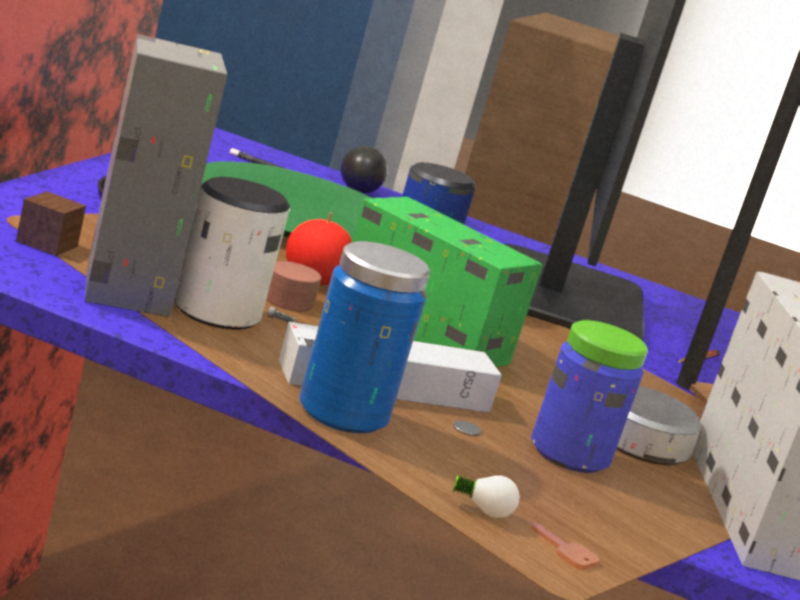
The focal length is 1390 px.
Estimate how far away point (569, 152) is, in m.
3.814
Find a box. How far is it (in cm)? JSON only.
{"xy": [461, 276], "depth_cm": 119.6}
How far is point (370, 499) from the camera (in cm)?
252.3
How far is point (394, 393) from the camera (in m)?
1.025
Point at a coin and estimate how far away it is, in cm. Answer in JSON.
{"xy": [467, 428], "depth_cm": 108.4}
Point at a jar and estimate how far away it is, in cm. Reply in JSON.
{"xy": [364, 337], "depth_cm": 99.1}
